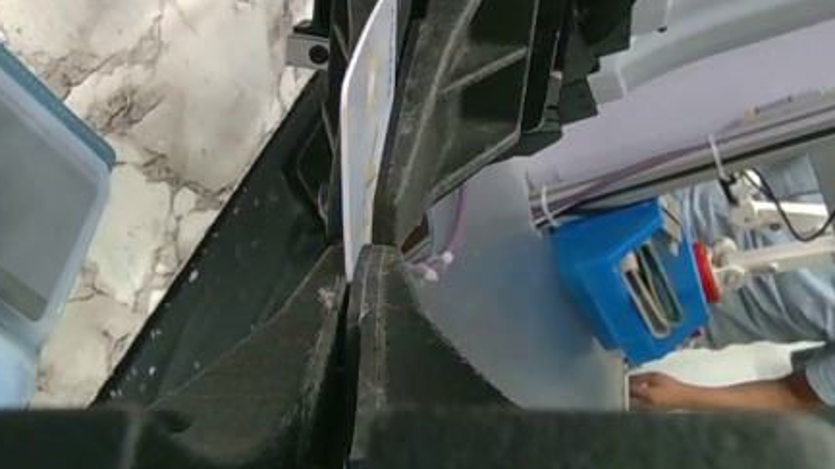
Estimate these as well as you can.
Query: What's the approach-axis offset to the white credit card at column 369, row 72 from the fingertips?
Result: 30 mm along the approach axis.
